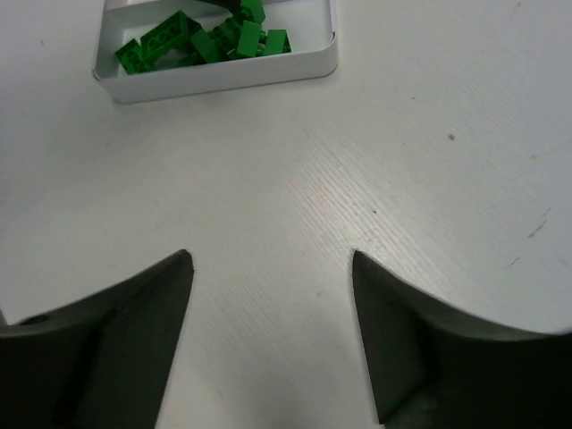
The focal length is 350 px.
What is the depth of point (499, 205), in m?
0.314
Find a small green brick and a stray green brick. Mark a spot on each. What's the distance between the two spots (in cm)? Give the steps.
Small green brick: at (128, 55), depth ~ 41.1 cm
Stray green brick: at (277, 39), depth ~ 35.5 cm
Difference across the image ~ 17.9 cm
Depth difference = 41.1 - 35.5 = 5.6 cm
Total distance = sqrt(difference across the image**2 + depth difference**2) = sqrt(17.9**2 + 5.6**2) = 18.8 cm
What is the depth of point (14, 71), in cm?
46.3
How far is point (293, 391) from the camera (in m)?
0.309
